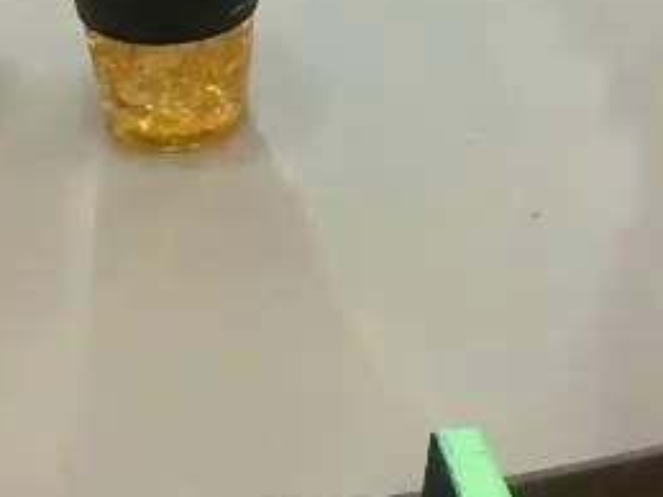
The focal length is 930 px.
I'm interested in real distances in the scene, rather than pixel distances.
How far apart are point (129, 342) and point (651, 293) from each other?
16.6cm

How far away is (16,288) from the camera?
285 millimetres

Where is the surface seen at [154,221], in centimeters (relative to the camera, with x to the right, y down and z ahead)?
(-5.9, -0.9, 31.0)

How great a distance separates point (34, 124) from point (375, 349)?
169 mm

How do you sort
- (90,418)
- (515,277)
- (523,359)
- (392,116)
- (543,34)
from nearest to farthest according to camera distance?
(90,418) → (523,359) → (515,277) → (392,116) → (543,34)

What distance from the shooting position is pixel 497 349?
0.273 meters

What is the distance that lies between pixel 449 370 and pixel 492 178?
3.59 inches

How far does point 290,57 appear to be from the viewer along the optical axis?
387 mm

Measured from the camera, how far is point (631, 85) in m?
0.380

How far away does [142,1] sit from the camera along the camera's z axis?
0.286 meters

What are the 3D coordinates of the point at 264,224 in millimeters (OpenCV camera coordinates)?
(-22, -8, 311)

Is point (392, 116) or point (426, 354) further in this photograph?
point (392, 116)

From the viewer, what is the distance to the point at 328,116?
1.170 ft

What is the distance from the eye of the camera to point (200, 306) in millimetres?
283

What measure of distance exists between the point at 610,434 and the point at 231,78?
179 millimetres

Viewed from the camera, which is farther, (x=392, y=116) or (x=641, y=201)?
(x=392, y=116)

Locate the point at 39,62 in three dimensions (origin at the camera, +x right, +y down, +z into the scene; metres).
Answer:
(-0.125, -0.079, 0.381)

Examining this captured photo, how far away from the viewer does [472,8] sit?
1.385 feet

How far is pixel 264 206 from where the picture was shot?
12.49 inches

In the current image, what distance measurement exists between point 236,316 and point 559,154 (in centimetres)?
14.1

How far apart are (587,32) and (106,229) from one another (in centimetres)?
24.0

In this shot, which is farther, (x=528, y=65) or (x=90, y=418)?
(x=528, y=65)

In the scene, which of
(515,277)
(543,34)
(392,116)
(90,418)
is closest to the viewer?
(90,418)
